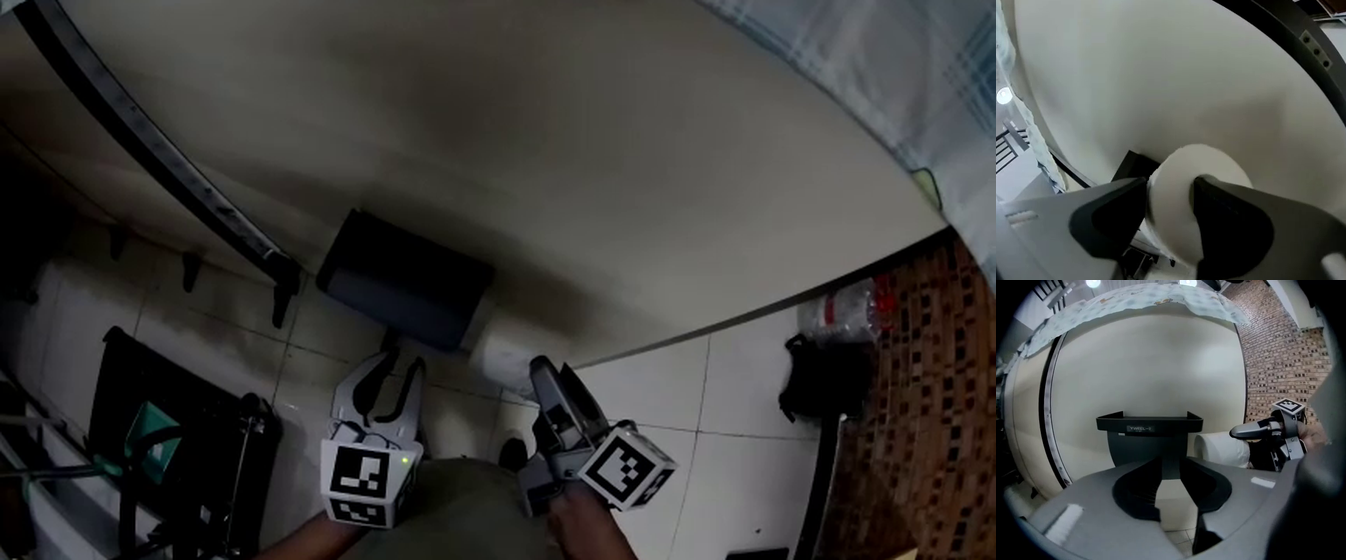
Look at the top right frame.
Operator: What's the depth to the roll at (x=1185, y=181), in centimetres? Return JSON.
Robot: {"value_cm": 9.4}
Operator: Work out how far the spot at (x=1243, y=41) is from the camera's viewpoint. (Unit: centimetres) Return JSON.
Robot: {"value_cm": 6.8}
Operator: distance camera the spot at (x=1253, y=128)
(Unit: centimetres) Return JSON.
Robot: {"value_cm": 11.7}
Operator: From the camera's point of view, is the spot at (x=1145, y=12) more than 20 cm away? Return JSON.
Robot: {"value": false}
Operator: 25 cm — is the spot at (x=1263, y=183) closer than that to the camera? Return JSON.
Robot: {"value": true}
